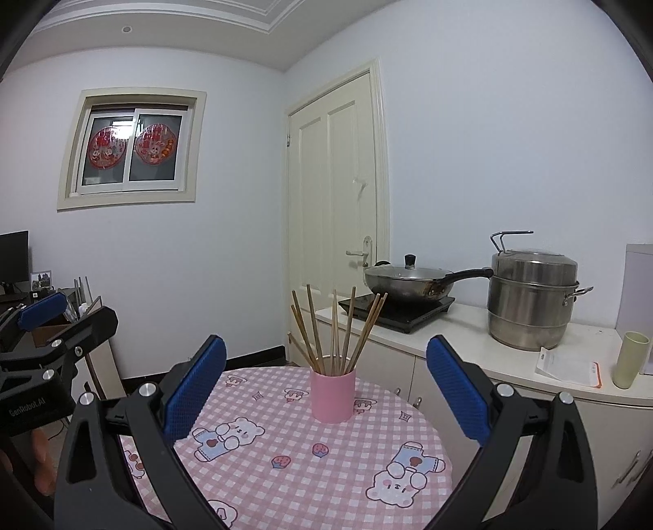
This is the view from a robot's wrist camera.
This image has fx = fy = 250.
Give me the range from the camera to the table seen at column 285, row 480.
Options: 38.5 centimeters | 25.5 centimeters | 16.9 centimeters

25.5 centimeters

Given 100 centimeters, is the spot at column 235, row 202 nearer the camera than that?
Options: Yes | No

No

What's the range from the camera to the pink cup seen at column 333, row 395?
Options: 38.5 centimeters | 19.5 centimeters | 150.3 centimeters | 76.1 centimeters

38.5 centimeters

I need to know which is nearer the camera, the spot at column 438, row 218 or the spot at column 269, row 106.
Options: the spot at column 438, row 218 | the spot at column 269, row 106

the spot at column 438, row 218

The spot at column 404, row 254 closer than the spot at column 518, row 199?
Options: Yes | No

No

how far between the table seen at column 285, row 480 and the spot at column 438, row 218
Options: 405.0 centimeters | 203.7 centimeters | 102.4 centimeters | 51.5 centimeters

102.4 centimeters

distance from the pink cup seen at column 333, row 395 to the spot at column 235, row 202?
Options: 264.7 centimeters | 96.9 centimeters | 160.2 centimeters | 437.5 centimeters

160.2 centimeters

Find the distance between the spot at column 385, row 115 and the camera.
Options: 111.0 centimeters | 172.3 centimeters

111.0 centimeters

